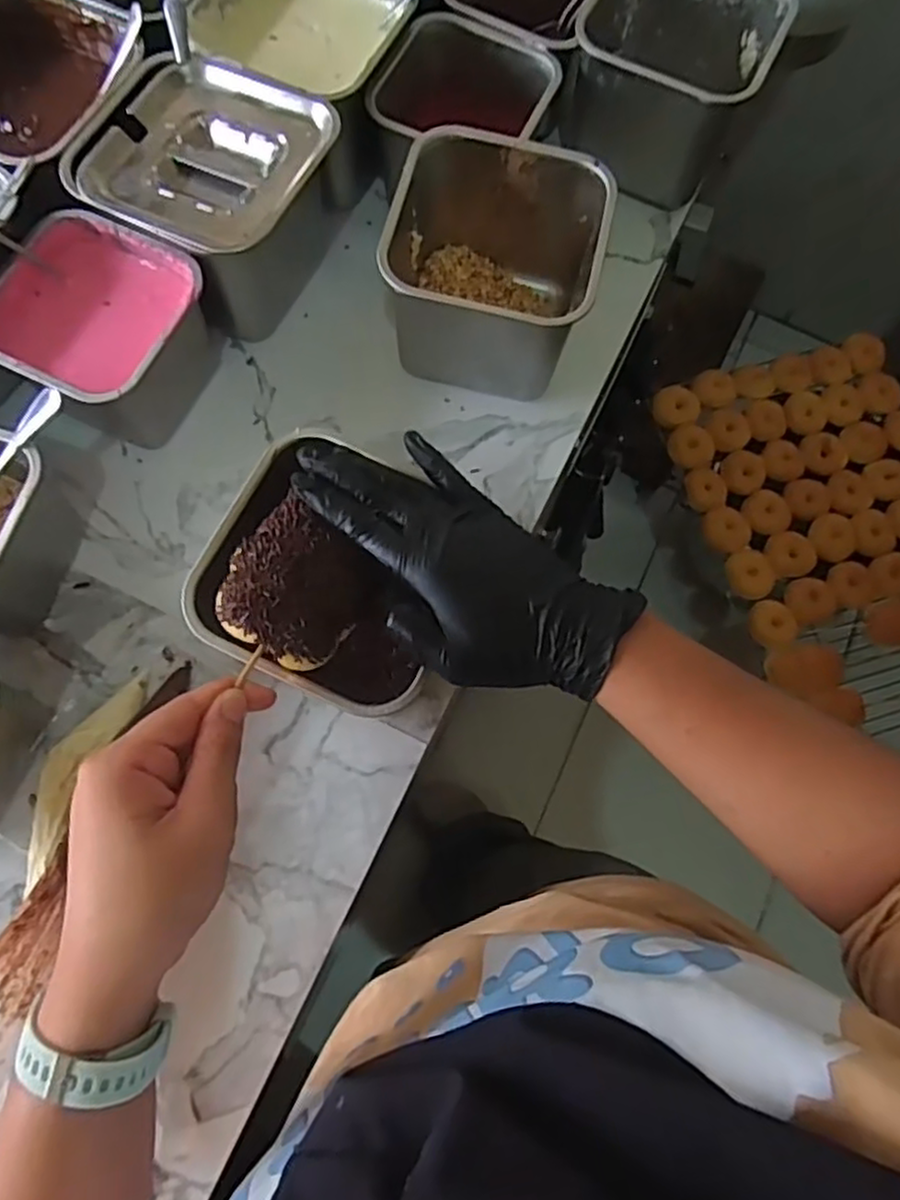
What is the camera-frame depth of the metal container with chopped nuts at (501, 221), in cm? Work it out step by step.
Edge pixels: (512, 137), (455, 387)
Real size across the line of sight ≈ 18.1 cm
Apparent size = √((512 − 455)² + (387 − 137)²) = 256 px
Focal length ≈ 710 px
Depth = focal length × real size ÷ apparent size = 710 × 18.1 ÷ 256 = 50.2 cm
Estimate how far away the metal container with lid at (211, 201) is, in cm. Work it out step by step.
Edge pixels: (121, 85), (321, 262)
Real size across the line of sight ≈ 19.0 cm
Apparent size = √((321 − 121)² + (262 − 85)²) = 267 px
Depth = focal length × real size ÷ apparent size = 710 × 19.0 ÷ 267 = 50.5 cm
